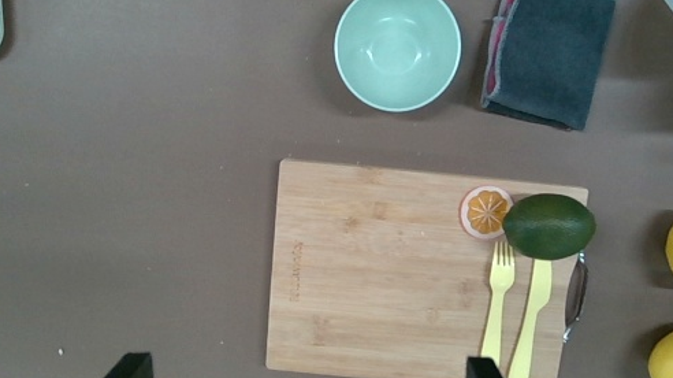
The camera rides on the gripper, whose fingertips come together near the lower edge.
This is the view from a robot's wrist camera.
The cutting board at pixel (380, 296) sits 425 mm from the gripper's fingertips.
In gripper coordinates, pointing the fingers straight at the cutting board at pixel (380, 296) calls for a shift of 49 mm to the right and 119 mm down.
